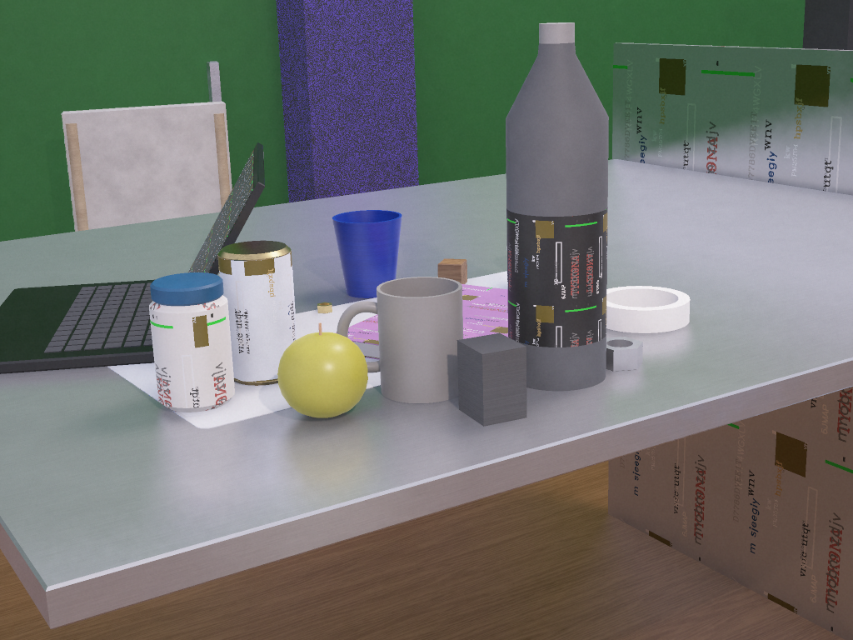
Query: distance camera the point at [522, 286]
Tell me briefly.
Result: About 1.01 meters.
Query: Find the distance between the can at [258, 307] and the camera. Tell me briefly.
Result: Approximately 1.04 meters.
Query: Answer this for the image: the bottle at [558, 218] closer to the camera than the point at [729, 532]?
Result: yep
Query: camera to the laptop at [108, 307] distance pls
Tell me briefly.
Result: 1.29 meters, roughly.
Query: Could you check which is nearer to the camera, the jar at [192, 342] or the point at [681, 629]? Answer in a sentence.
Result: The jar at [192, 342] is closer to the camera.
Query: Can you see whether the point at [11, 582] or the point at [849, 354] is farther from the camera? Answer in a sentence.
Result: The more distant is the point at [11, 582].
